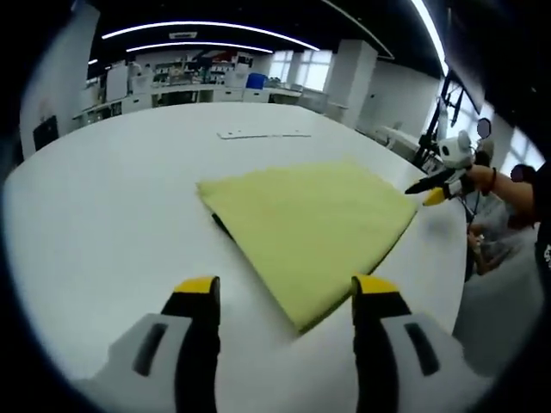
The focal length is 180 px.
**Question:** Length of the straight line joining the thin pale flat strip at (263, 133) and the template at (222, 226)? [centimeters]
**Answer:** 36.8 cm

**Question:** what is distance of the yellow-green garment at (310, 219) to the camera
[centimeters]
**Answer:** 23.3 cm

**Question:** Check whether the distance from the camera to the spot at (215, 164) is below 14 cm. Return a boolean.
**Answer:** False

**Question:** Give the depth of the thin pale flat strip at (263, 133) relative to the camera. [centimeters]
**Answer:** 48.8 cm

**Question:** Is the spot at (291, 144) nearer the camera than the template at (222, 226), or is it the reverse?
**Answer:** The template at (222, 226)

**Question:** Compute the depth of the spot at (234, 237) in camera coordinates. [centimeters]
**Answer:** 18.3 cm

